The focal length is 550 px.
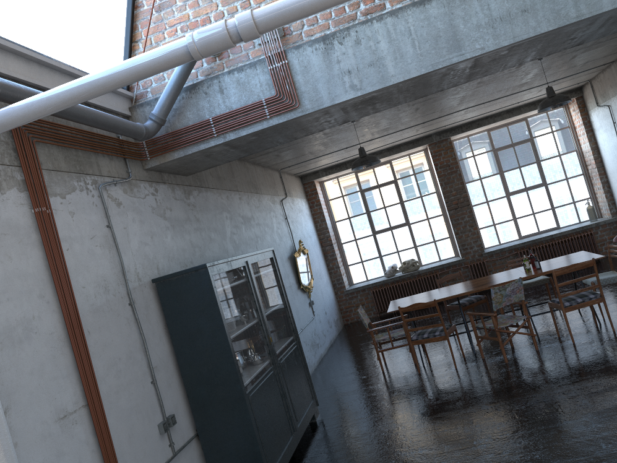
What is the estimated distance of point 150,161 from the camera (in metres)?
5.69

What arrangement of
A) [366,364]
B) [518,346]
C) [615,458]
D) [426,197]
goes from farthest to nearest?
[426,197] > [366,364] > [518,346] > [615,458]

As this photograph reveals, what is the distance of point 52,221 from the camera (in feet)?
13.1

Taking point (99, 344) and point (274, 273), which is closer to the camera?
point (99, 344)

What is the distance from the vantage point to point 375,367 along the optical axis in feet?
28.8

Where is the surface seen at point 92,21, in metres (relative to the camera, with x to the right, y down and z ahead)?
(-2.03, -1.97, 5.16)

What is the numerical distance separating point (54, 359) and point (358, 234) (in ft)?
36.7

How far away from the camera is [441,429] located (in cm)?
560

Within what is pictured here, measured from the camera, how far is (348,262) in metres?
14.5

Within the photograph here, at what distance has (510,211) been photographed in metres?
13.7

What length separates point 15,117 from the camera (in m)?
2.36

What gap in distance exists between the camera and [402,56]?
5.15 meters

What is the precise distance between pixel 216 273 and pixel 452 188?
9.15 m

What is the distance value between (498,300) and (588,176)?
25.5 ft

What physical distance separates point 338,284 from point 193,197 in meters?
7.56

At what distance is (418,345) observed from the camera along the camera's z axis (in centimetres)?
826

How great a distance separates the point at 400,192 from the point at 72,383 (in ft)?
37.1

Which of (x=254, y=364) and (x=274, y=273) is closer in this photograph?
(x=254, y=364)

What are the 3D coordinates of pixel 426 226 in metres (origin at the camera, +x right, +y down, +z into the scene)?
(3.02, -0.14, 14.09)

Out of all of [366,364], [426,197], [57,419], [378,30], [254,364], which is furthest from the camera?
[426,197]

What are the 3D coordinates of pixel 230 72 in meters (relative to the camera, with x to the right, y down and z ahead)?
(-0.78, -1.59, 5.48)

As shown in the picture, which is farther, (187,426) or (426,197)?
(426,197)

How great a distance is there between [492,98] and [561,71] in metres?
1.28
